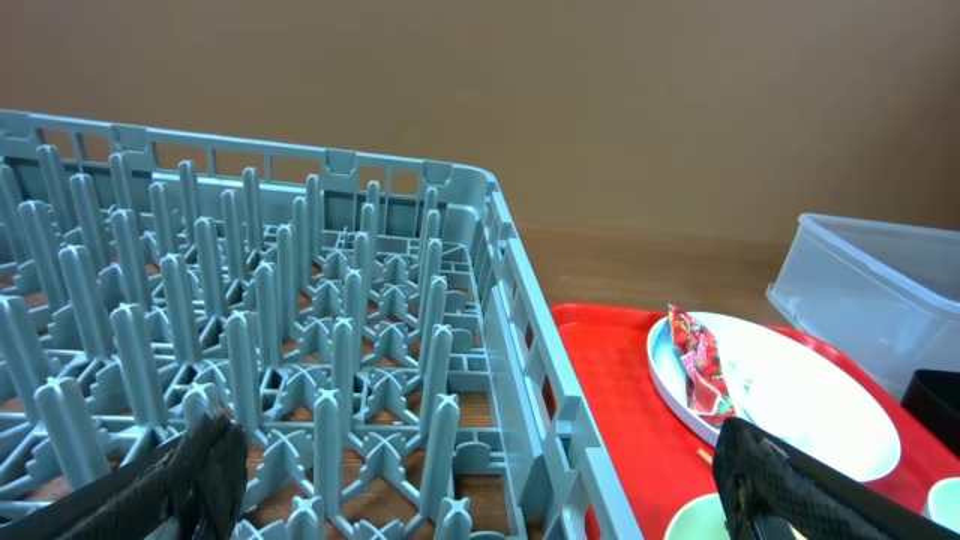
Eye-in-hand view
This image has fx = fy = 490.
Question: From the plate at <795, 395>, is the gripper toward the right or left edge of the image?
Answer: Left

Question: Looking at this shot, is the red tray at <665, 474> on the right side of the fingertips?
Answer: Yes

